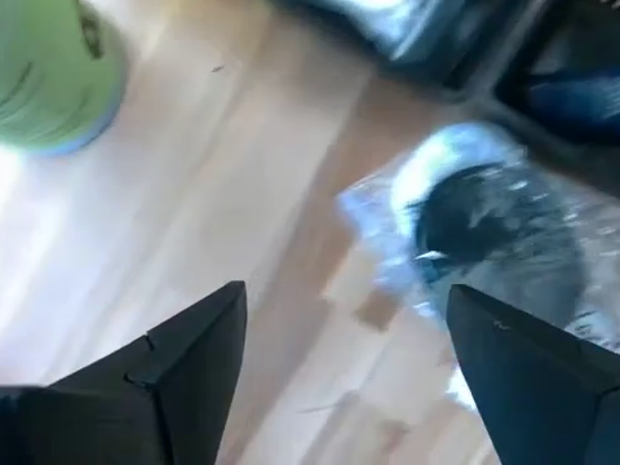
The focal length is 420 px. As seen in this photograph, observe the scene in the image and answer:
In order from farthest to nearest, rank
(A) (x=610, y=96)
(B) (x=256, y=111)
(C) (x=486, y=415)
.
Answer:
(B) (x=256, y=111)
(A) (x=610, y=96)
(C) (x=486, y=415)

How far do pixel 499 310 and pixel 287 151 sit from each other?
193 millimetres

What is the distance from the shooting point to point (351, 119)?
10.06 inches

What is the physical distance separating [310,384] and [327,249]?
0.275 feet

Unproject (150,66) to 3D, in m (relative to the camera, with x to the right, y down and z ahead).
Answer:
(-0.105, -0.110, 0.275)

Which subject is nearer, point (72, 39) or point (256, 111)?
point (72, 39)

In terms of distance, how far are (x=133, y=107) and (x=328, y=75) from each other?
13.1 cm

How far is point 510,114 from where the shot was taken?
19.1cm

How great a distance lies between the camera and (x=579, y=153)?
236 mm

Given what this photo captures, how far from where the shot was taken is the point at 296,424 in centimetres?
25.9

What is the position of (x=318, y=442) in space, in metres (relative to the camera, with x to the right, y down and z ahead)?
(0.005, 0.130, 0.257)

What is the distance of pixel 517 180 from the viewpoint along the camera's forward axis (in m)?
0.215

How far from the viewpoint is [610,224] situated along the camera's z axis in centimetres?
23.1

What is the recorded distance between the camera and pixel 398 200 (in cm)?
23.5

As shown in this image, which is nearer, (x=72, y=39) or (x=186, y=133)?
(x=72, y=39)

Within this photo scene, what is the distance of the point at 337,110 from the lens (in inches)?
10.11

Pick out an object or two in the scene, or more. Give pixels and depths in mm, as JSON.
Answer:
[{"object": "wrapped puck", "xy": [494, 239], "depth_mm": 220}]

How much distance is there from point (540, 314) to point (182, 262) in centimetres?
21.0
